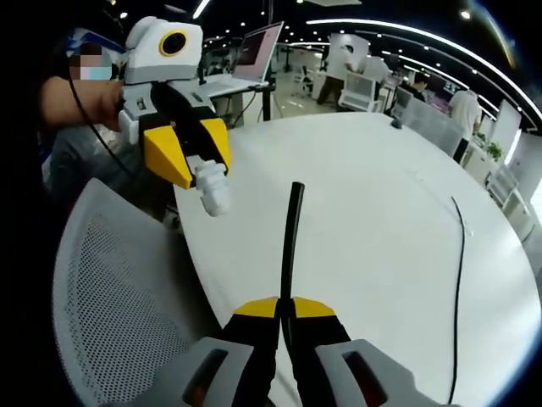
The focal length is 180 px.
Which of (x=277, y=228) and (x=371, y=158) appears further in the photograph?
(x=371, y=158)

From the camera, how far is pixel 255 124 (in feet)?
1.92

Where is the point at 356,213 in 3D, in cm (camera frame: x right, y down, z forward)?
(14.6, 0.6, 31.5)

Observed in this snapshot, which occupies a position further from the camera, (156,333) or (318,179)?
(318,179)

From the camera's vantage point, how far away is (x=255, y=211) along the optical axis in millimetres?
309

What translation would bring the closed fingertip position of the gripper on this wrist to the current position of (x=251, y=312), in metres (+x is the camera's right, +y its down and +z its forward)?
(-0.018, -0.009, -0.045)

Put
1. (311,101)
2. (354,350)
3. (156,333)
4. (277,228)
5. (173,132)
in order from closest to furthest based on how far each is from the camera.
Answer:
(354,350) < (173,132) < (156,333) < (277,228) < (311,101)

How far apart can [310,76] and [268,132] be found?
4245 millimetres

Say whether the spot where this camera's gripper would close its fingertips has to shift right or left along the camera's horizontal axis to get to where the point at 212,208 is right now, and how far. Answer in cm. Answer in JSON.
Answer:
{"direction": "left", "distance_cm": 4.4}

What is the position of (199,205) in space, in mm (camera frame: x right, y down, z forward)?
(-148, -8, 313)

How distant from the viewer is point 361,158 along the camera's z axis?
0.46m

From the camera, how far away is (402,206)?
1.096 feet

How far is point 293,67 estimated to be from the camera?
394.0 cm

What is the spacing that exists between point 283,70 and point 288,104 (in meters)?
2.21

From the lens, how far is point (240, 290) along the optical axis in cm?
21.5

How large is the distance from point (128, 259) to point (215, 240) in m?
0.14

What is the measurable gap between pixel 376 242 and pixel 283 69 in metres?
5.75

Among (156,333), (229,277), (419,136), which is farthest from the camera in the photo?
(419,136)

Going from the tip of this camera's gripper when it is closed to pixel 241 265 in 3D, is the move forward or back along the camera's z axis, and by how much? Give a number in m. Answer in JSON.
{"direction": "forward", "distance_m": 0.114}

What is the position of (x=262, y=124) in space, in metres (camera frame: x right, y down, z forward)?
(-0.056, -0.306, 0.587)

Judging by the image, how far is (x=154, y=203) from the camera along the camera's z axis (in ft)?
2.10

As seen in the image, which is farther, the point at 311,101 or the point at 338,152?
the point at 311,101

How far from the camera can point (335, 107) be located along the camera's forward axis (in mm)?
3177

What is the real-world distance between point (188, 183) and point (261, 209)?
219 millimetres

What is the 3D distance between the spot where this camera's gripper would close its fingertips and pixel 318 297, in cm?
11.3

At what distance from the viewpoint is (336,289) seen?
219 millimetres

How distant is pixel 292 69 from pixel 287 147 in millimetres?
5215
